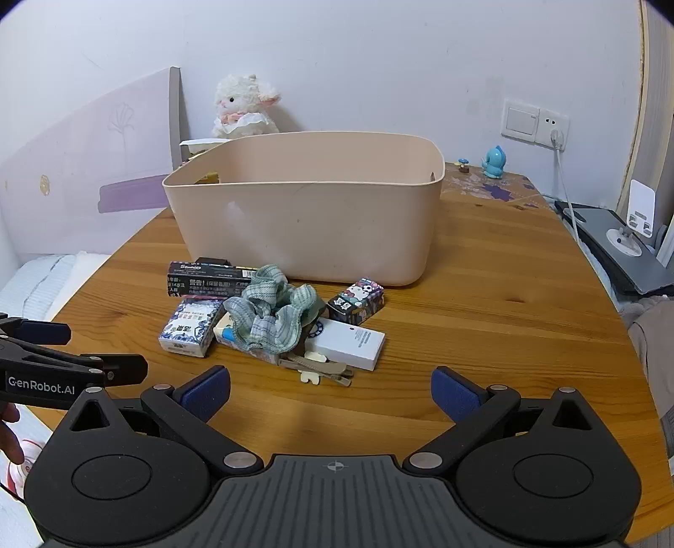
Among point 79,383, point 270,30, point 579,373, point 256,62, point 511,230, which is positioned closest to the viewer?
point 79,383

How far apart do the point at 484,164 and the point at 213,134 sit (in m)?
0.591

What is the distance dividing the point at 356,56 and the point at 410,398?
0.669 metres

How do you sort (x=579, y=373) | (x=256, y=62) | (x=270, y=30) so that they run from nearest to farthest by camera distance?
1. (x=579, y=373)
2. (x=270, y=30)
3. (x=256, y=62)

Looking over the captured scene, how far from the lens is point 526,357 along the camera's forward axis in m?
0.243

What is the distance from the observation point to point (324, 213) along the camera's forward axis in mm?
262

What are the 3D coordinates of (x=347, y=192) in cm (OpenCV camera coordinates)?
(1.1, -8.3, 24.4)

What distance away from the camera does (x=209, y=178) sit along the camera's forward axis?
0.393 m

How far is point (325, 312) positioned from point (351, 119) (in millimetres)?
543

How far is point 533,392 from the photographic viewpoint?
0.215 meters

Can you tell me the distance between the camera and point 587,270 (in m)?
0.334

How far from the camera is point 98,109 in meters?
0.626

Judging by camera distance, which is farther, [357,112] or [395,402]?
[357,112]

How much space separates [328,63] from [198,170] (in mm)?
429

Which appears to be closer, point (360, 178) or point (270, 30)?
point (360, 178)

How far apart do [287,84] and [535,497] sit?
0.781 metres

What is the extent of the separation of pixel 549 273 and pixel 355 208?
0.885 feet

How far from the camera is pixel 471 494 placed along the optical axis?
0.045 metres

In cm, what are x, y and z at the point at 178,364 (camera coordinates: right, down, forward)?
(-14.0, 6.1, 25.6)

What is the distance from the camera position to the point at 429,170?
35.9 centimetres

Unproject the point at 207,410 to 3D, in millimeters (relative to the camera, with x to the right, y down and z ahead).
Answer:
(-47, 42, 104)

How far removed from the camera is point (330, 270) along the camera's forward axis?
0.309 m

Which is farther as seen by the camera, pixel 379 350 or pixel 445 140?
pixel 445 140
